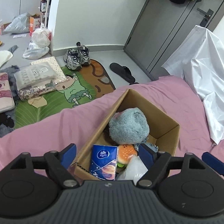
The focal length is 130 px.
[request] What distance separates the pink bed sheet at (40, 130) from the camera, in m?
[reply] About 0.257 m.
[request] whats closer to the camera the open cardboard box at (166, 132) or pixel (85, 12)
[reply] The open cardboard box at (166, 132).
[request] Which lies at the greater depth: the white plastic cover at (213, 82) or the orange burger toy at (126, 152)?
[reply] The white plastic cover.
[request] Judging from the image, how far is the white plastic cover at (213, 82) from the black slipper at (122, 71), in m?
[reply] About 0.790 m.
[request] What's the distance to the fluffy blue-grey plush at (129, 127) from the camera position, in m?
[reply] About 0.248 m.
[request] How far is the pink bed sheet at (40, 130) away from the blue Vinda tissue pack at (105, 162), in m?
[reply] About 0.159 m.
